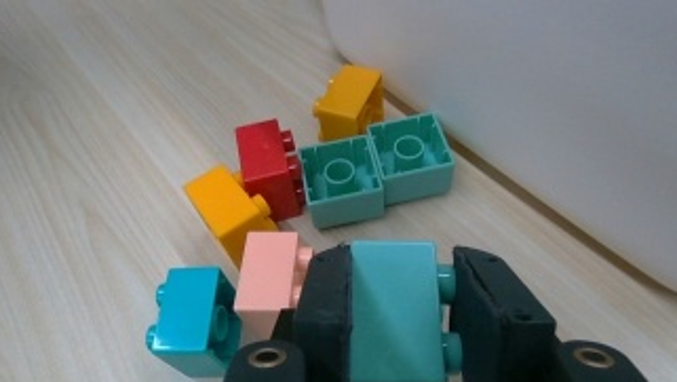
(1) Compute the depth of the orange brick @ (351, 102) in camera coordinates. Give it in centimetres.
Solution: 20.0 centimetres
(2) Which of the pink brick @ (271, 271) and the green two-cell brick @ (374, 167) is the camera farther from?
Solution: the green two-cell brick
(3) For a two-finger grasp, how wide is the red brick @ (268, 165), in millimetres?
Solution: 25 millimetres
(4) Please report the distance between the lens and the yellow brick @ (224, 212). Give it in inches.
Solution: 6.9 inches
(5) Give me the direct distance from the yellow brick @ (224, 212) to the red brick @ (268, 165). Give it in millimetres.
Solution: 27 millimetres
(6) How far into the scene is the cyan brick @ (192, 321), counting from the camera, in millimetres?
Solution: 154 millimetres
